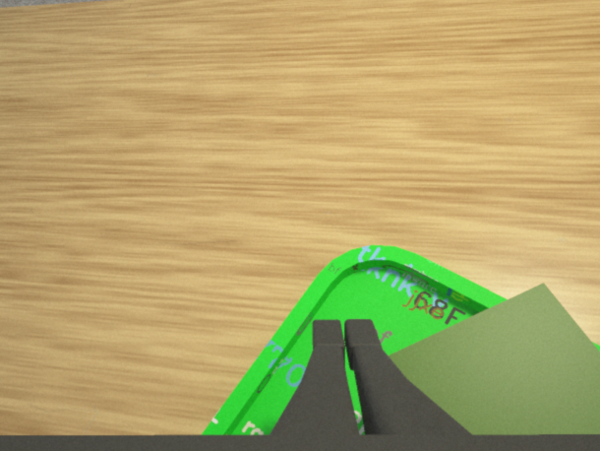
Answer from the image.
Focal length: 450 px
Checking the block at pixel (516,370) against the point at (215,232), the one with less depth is the block at pixel (516,370).
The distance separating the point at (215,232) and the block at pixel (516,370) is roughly 16 cm.
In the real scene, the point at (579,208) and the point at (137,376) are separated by 22 cm, point to point.
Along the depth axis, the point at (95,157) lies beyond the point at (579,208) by 7 cm.
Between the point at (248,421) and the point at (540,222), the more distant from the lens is the point at (540,222).
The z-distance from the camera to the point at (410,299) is 20 cm.
